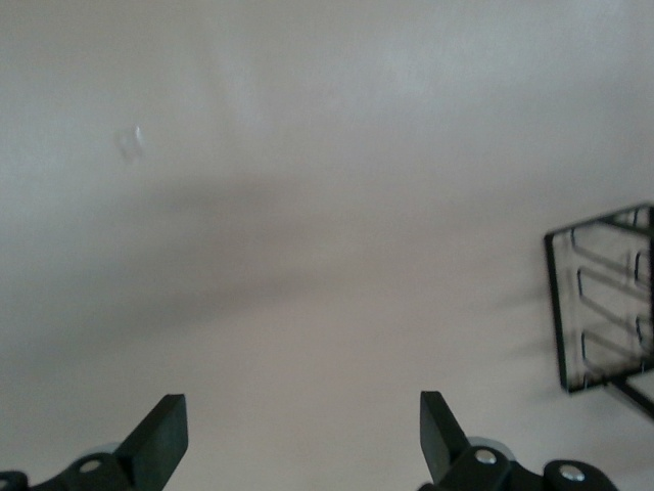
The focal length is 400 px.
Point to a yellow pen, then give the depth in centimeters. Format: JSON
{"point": null, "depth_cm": null}
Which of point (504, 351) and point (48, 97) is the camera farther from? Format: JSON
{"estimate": "point (504, 351)"}
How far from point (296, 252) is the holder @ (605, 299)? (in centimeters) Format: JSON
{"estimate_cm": 38.3}
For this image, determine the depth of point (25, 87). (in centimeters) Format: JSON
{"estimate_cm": 36.4}
